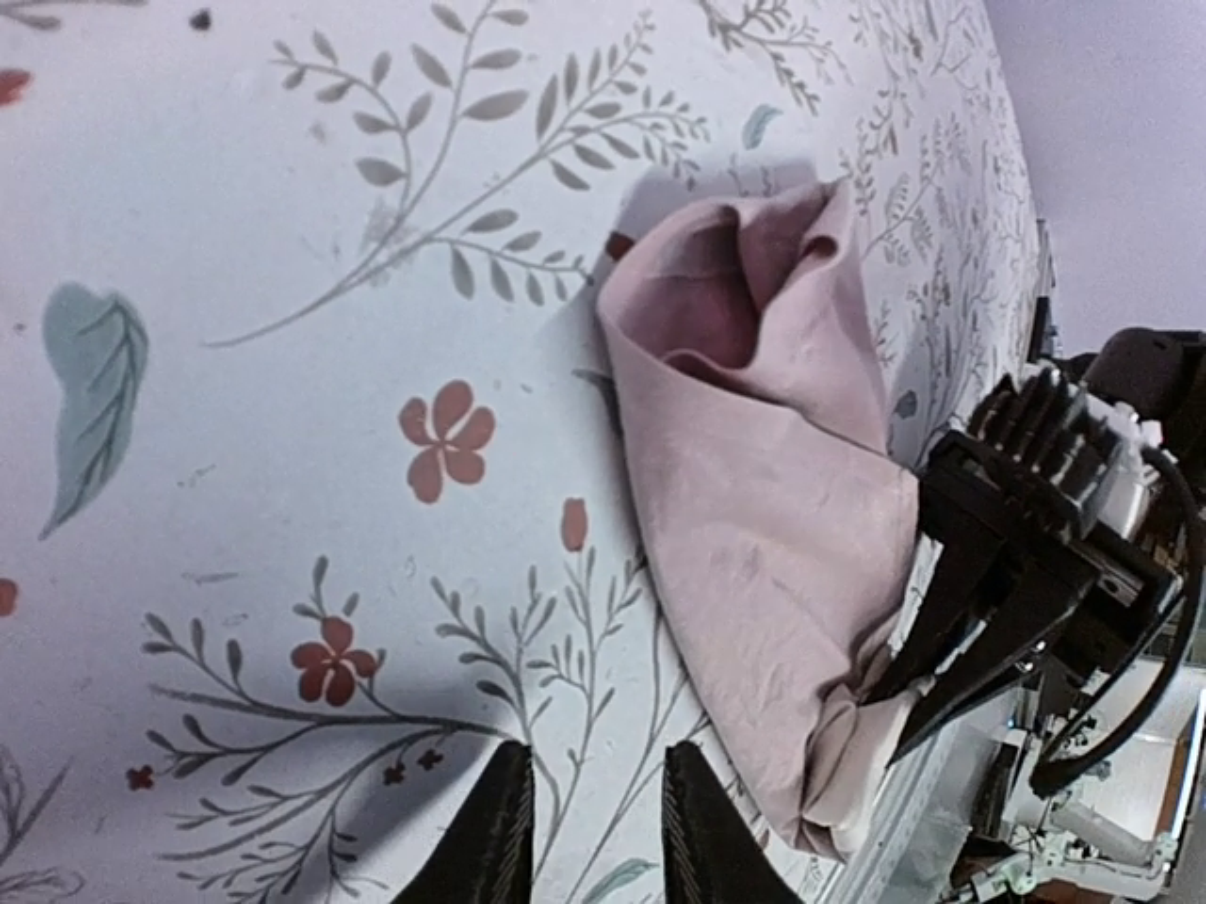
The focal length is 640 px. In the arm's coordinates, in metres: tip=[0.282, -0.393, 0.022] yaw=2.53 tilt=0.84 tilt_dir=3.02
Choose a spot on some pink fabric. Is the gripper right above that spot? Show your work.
Pink fabric: pixel (777, 509)
Spot straight below the gripper: (531, 729)
Error right in the picture ≈ 0.060 m
Error up in the picture ≈ 0.033 m
Picture right, in the arm's axes = (cos(yaw), sin(yaw)) = (cos(2.53), sin(2.53)) = (-0.819, 0.574)
Picture up, in the arm's axes = (-sin(yaw), cos(yaw)) = (-0.574, -0.819)
Move = error right × picture right + error up × picture up = 0.060 × (-0.819, 0.574) + 0.033 × (-0.574, -0.819) = (-0.068, 0.007) m
Target = tip + move = (0.282, -0.393) + (-0.068, 0.007) = (0.214, -0.386) m
Distance to move = √((-0.068)² + 0.007²) = 0.068 m
Lined up (within 0.02 m)? 0.068 ≥ 0.02, so no
